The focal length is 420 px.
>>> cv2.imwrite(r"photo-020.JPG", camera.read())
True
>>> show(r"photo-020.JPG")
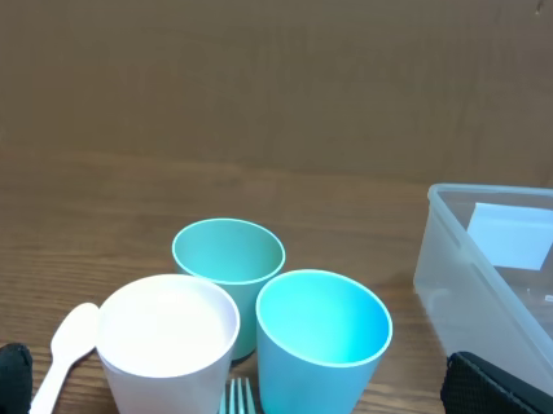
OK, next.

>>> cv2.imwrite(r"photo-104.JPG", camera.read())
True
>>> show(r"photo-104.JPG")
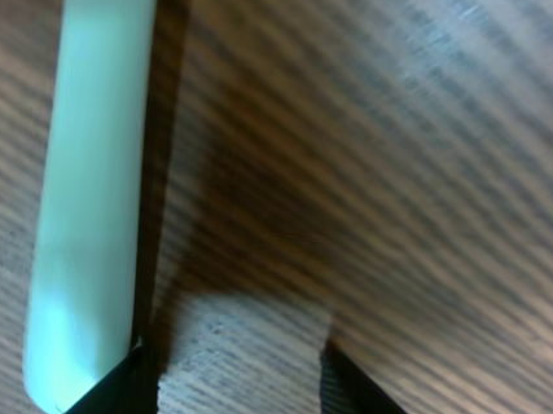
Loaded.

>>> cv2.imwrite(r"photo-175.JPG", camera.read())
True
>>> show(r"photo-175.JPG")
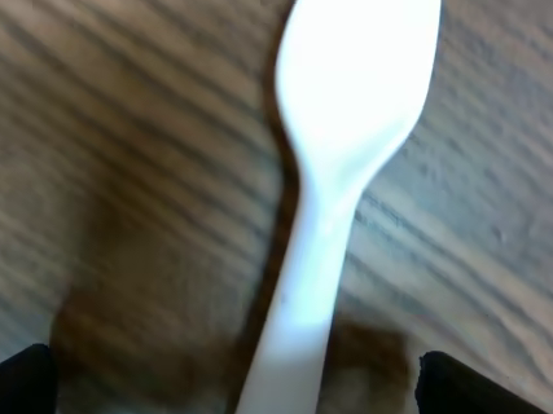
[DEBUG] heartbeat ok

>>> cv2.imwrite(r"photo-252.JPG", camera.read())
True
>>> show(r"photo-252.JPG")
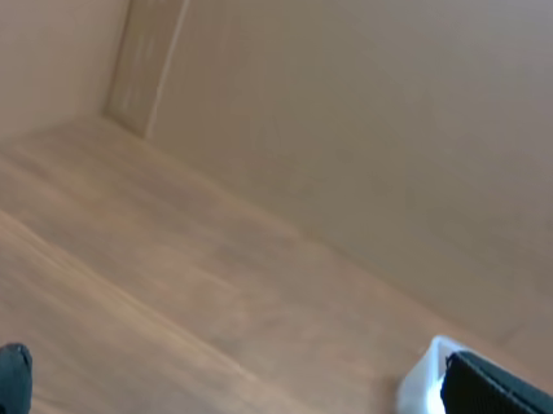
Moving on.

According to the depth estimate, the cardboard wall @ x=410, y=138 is 71.7 cm from the camera.
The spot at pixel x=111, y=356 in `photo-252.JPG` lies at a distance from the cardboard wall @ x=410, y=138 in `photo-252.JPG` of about 55.8 cm.
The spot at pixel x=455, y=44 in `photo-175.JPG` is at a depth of 10.2 cm.
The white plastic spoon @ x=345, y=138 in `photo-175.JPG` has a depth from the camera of 9.5 cm.
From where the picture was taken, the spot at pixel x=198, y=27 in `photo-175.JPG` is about 9.4 cm away.
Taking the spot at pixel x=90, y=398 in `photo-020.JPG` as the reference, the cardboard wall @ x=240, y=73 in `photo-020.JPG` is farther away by 29.8 cm.
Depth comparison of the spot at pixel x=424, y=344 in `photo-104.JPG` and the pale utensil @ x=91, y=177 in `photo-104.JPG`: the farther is the spot at pixel x=424, y=344 in `photo-104.JPG`.
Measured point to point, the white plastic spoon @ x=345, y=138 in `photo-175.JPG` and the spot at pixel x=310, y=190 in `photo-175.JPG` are 1.4 cm apart.
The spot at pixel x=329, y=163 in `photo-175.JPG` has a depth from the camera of 9.5 cm.
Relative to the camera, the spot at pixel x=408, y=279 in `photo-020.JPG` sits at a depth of 41.9 cm.
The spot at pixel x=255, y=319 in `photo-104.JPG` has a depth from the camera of 9.0 cm.
